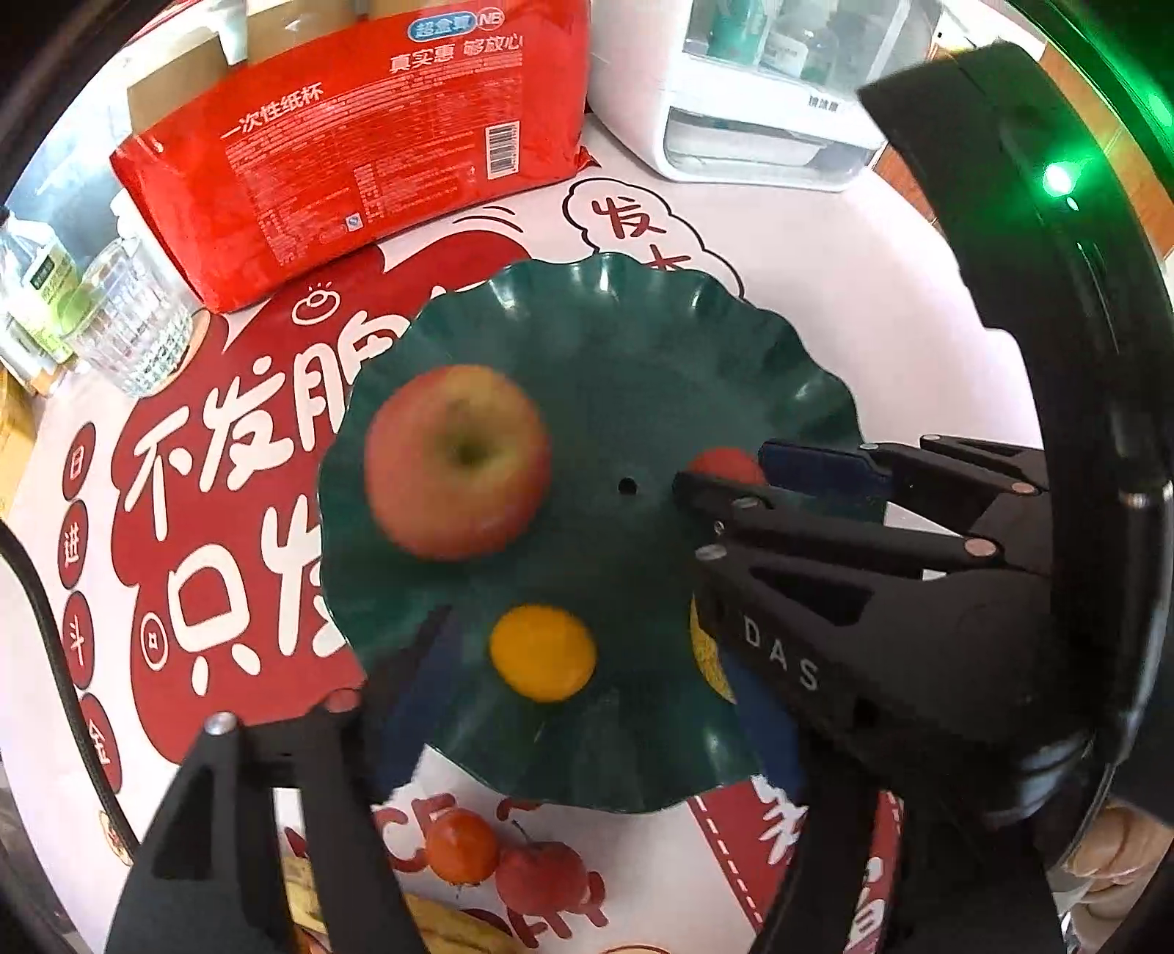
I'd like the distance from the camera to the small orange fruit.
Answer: around 14.1 centimetres
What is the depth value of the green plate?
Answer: around 20.5 centimetres
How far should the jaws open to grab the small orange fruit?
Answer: around 3.7 centimetres
